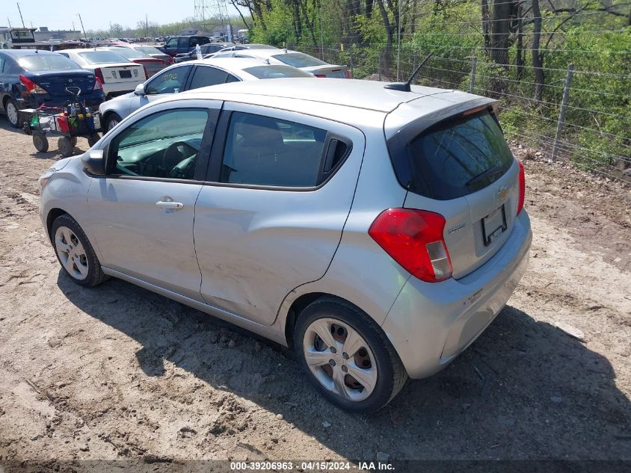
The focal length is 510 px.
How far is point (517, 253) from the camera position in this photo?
3171 mm

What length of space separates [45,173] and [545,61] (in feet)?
30.3

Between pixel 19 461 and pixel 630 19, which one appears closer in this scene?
pixel 19 461

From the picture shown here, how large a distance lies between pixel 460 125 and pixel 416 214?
2.65 ft

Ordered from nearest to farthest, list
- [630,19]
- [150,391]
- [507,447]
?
1. [507,447]
2. [150,391]
3. [630,19]

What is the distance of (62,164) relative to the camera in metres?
4.39

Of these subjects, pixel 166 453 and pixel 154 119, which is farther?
pixel 154 119

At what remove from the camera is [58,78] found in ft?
36.8

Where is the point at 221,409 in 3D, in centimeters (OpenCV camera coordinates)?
(-57, 105, 309)

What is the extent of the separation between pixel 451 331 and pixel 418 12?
54.0 feet

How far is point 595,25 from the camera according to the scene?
978 cm

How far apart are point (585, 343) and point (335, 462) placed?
2.08m

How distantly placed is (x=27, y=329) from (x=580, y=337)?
13.8ft

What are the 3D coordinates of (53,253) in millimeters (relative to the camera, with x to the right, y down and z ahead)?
(-2737, 179, 5311)

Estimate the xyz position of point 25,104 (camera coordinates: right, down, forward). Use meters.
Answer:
(-6.55, -2.97, 11.47)

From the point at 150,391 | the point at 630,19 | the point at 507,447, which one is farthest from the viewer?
the point at 630,19

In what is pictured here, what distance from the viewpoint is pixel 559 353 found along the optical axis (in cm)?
350

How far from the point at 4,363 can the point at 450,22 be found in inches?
589

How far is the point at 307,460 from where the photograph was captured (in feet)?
8.95

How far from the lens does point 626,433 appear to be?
2813 mm

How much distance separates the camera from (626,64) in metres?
7.41

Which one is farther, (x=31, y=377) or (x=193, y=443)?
(x=31, y=377)

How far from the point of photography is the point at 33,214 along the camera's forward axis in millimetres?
6475
